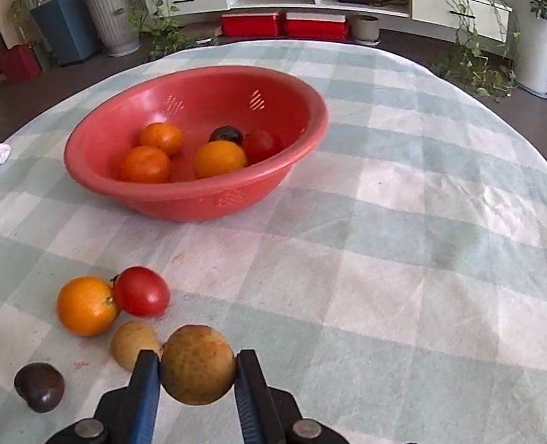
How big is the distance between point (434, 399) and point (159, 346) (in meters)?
0.149

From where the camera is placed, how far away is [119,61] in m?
2.044

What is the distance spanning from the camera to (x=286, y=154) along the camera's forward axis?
8.21 inches

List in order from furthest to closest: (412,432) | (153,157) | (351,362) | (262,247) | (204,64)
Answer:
(204,64), (153,157), (262,247), (351,362), (412,432)

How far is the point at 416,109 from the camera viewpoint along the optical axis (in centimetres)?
36.3

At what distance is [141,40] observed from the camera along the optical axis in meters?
2.142

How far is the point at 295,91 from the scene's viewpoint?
0.922 ft

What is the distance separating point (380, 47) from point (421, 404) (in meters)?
2.035

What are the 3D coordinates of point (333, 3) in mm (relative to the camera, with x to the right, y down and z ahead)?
(380, -1173, 1697)

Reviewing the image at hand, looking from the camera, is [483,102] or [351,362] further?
[483,102]

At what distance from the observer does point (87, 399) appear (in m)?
0.162

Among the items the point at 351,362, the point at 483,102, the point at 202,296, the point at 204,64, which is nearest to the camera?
the point at 351,362

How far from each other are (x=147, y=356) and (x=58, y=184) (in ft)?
0.889

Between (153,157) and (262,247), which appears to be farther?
(153,157)

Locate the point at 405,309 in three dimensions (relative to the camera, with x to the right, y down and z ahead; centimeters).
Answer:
(7.8, 4.7, 19.8)

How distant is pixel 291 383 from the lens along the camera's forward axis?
171mm

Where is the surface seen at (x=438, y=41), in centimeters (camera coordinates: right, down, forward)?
(107.1, -112.4, 190.0)

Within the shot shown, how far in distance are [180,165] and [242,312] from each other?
0.152 m

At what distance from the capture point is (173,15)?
6.103 ft

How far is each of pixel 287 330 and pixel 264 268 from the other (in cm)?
4.5

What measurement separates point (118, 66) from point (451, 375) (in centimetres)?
232.4

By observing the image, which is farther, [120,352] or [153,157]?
[153,157]

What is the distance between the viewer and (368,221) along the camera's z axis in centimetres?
24.8
